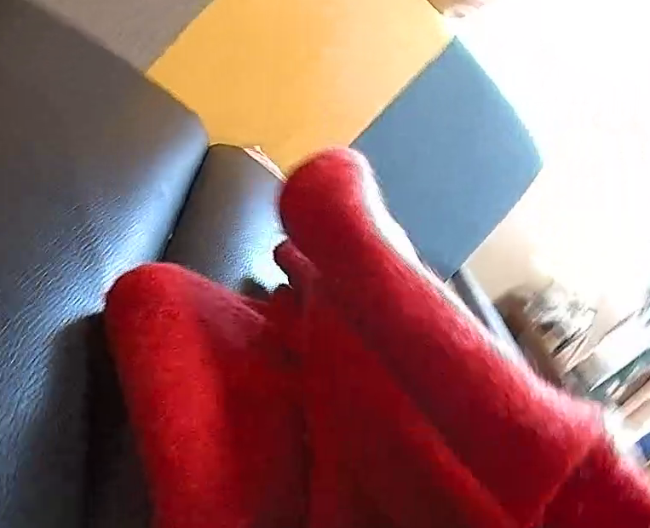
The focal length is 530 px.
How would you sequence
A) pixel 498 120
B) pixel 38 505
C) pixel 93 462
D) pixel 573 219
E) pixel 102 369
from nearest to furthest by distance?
pixel 38 505
pixel 93 462
pixel 102 369
pixel 498 120
pixel 573 219

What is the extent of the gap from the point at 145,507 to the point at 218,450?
0.025 m

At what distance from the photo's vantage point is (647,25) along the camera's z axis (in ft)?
4.092

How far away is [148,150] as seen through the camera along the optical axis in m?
0.280

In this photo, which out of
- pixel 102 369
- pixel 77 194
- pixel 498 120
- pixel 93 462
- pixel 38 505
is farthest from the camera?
pixel 498 120

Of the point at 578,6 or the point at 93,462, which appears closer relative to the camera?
the point at 93,462

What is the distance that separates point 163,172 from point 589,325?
4.834 feet

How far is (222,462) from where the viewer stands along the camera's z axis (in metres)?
0.116

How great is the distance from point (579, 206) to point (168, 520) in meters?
1.613

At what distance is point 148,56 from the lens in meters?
0.858

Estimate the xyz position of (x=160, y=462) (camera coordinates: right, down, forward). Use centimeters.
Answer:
(-4.0, 4.5, 11.2)

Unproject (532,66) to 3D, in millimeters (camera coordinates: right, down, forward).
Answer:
(552, -579, 1295)

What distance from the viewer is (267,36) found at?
0.890m

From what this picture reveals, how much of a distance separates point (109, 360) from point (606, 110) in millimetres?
1612

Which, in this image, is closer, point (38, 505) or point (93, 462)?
point (38, 505)

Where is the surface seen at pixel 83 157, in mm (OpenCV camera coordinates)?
(-110, -55, 222)

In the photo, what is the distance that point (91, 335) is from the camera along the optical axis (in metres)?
0.148

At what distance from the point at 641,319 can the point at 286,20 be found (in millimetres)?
1246

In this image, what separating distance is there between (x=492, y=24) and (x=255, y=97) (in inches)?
28.25

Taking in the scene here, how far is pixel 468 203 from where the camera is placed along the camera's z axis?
1.086 meters

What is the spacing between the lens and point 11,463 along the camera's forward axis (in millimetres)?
97

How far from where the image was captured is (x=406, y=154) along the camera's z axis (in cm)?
102.1

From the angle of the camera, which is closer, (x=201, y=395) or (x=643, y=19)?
(x=201, y=395)
